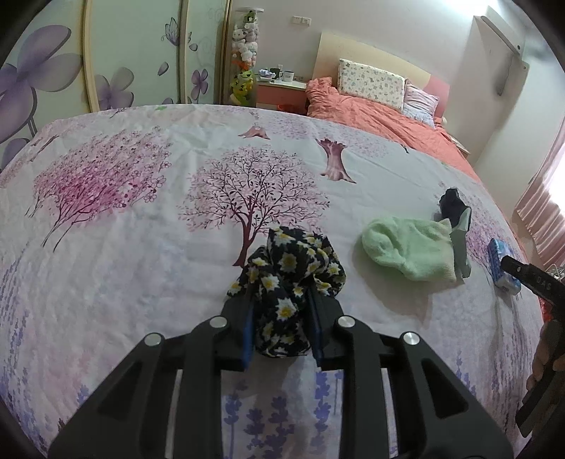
Query: What depth does the camera see point [268, 405] at? Measure in mm.
Result: 85 millimeters
Query: What depth does the camera see point [334, 145] at? Measure in mm.
Result: 267 millimeters
Query: What depth does the camera see point [411, 90] at? Measure in mm.
Result: 1493 millimeters
Query: What depth does the camera see point [130, 345] at? Measure in mm.
Result: 88 millimeters
Query: What depth does the camera see point [412, 191] at? Measure in mm.
Result: 236 millimeters
